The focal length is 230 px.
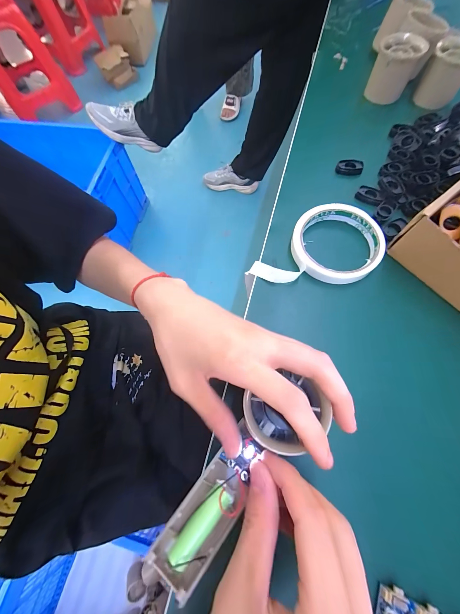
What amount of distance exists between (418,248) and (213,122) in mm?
1617

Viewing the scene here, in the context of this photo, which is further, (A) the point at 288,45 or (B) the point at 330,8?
(A) the point at 288,45

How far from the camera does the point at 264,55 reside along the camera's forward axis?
0.711 meters

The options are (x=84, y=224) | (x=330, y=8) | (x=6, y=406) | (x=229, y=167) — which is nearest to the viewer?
(x=6, y=406)

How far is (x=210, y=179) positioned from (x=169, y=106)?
36.0 centimetres

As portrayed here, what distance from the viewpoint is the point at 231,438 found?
6.09 inches

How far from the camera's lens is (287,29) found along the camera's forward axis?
634mm

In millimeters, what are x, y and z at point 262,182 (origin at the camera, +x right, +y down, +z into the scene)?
(155, -600, 1104)

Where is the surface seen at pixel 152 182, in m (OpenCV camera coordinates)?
(-0.426, -0.688, 1.269)

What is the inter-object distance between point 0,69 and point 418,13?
6.034 feet

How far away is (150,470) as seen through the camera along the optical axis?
0.296m

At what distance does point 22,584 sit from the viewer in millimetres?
569

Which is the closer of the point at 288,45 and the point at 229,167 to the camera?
the point at 288,45

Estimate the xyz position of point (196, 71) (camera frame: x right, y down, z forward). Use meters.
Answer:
(-0.104, -0.727, 0.710)

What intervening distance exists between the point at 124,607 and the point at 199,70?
157.6cm

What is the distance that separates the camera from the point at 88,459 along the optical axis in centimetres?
27.7

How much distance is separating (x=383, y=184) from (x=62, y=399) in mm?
462

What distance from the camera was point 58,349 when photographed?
30.7 centimetres

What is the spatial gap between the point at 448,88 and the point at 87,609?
1.384 meters

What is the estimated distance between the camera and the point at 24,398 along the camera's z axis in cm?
21.9

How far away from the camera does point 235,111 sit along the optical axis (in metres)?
1.304

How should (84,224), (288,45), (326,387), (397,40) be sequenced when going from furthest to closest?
(288,45)
(397,40)
(84,224)
(326,387)

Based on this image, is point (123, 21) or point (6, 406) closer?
point (6, 406)
